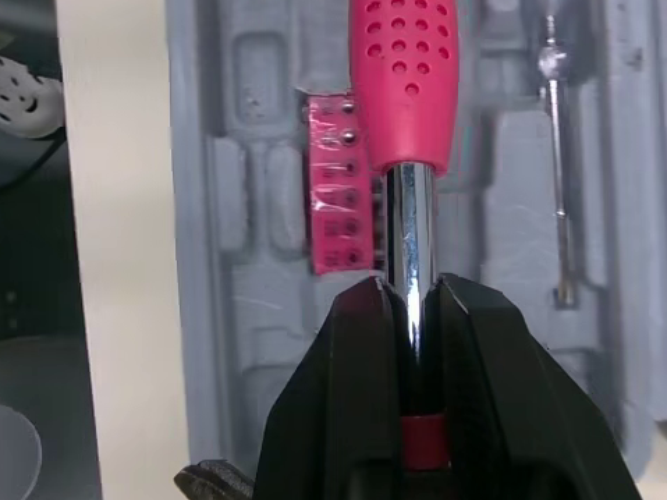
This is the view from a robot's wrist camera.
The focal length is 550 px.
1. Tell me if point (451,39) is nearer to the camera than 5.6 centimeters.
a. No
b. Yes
a
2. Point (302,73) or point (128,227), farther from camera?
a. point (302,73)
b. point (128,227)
b
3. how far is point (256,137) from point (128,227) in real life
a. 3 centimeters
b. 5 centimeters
b
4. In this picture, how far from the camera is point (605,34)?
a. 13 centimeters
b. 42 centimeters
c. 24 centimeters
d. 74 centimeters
a
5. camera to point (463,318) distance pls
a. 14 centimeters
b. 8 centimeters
b
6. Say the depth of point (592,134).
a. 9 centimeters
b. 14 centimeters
b
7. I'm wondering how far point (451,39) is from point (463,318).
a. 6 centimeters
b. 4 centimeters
a
